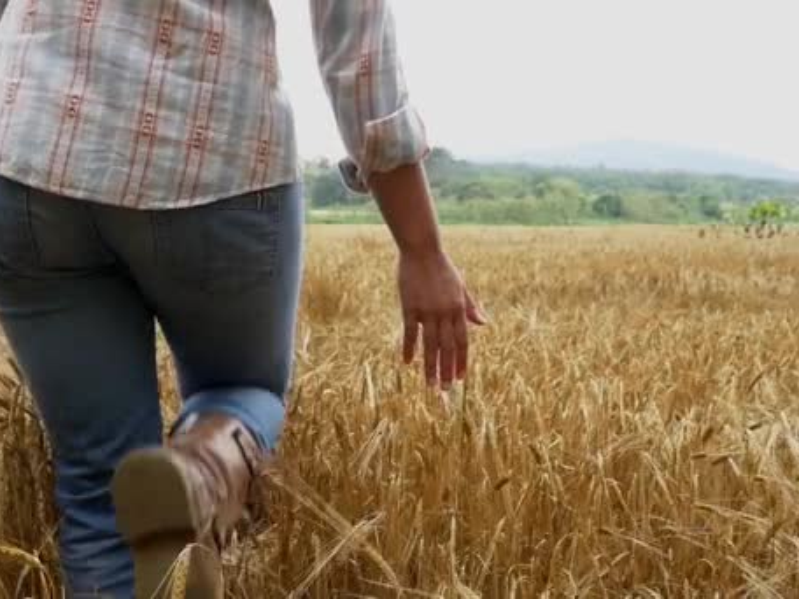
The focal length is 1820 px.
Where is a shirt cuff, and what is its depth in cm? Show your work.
Pixel: (386, 147)
Endpoints: (344, 183), (423, 121)
Size in pixels = √((423 - 344)² + (183 - 121)²) = 100 px
Actual size ≈ 12.3 cm
Distance = focal length × actual size / size in pixels = 1820 × 12.3 / 100 = 223.9 cm
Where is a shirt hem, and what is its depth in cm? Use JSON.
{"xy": [123, 204], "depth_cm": 221.0}
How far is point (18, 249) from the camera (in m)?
2.30
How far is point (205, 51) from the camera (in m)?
2.21
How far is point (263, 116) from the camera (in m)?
2.25
